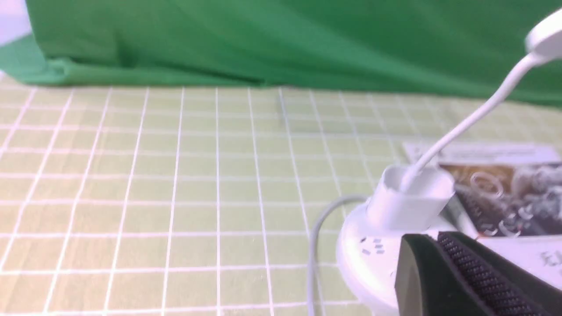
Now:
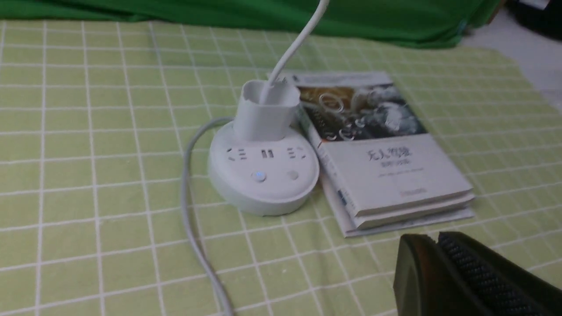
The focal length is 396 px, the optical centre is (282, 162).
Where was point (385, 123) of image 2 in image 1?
[559, 215]
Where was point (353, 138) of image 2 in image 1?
[518, 233]
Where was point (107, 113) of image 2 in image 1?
[235, 184]
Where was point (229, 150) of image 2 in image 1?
[363, 240]
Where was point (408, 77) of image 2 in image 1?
out of view
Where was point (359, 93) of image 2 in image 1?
[521, 173]
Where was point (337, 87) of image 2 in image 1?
[492, 165]
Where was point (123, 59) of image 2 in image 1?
[253, 126]
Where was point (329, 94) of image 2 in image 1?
[484, 174]
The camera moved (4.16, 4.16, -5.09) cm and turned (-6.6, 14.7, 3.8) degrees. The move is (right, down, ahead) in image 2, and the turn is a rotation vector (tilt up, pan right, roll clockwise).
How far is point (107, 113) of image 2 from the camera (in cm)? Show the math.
Match in image 1: (235, 184)
Lens distortion: small
Without the rotation = (235, 184) rotated by (6.6, -14.7, -3.8) degrees = (126, 145)
Shift in y = 145 - 113 = 32 px
Pixels from centre = 145 - 162 = -17 px
Depth = (focal length * move down - pixels from centre * move ahead) / shift = (396 * 4.16 - (-17) * (-5.09)) / 32 = (1647.36 - 86.53) / 32 = 1560.83 / 32 = 48.8 cm
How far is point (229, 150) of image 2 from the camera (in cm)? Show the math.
Match in image 1: (363, 240)
Lens distortion: small
Without the rotation = (363, 240) rotated by (6.6, -14.7, -3.8) degrees = (263, 190)
Shift in y = 190 - 150 = 40 px
Pixels from centre = 190 - 162 = 28 px
Depth = (focal length * move down - pixels from centre * move ahead) / shift = (396 * 4.16 - 28 * (-5.09)) / 40 = (1647.36 - (-142.52)) / 40 = 1789.88 / 40 = 44.7 cm
